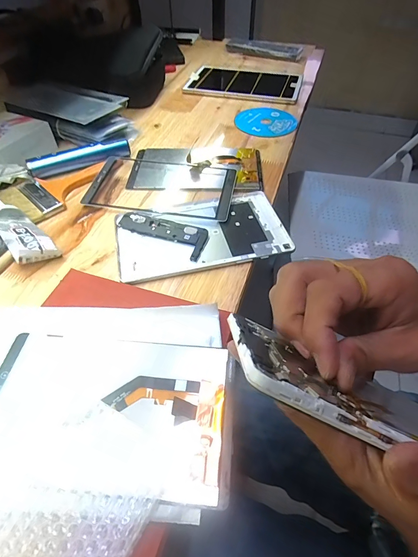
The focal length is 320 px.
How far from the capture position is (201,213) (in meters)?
0.43

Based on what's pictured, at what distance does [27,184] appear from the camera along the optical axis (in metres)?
0.46

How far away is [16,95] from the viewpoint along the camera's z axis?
52.4 cm

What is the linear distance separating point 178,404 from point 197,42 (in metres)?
0.96

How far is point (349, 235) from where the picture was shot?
815 mm

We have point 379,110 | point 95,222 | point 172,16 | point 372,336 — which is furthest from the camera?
point 379,110

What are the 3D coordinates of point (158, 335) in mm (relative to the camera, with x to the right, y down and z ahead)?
(-46, 53, 298)

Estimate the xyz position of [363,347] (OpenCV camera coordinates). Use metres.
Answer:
(0.086, 0.039, 0.180)

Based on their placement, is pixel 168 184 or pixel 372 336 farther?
pixel 168 184

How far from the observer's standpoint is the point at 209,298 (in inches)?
13.67

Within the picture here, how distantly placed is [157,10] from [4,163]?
1.31 m

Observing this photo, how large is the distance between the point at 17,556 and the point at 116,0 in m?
1.08

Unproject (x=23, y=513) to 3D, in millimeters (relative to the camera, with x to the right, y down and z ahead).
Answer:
(-120, 152, 210)

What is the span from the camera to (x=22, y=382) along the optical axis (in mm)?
271

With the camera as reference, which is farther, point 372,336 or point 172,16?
point 172,16

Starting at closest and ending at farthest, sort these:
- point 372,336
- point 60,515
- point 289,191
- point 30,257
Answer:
point 372,336 < point 60,515 < point 30,257 < point 289,191

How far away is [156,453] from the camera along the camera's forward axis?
0.774 feet

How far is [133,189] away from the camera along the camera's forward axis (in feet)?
1.54

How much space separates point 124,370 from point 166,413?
5.2 cm

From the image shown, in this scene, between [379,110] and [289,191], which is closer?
[289,191]

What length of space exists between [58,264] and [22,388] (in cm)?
15.8

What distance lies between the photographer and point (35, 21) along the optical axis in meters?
0.59

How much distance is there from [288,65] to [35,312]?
0.80 metres
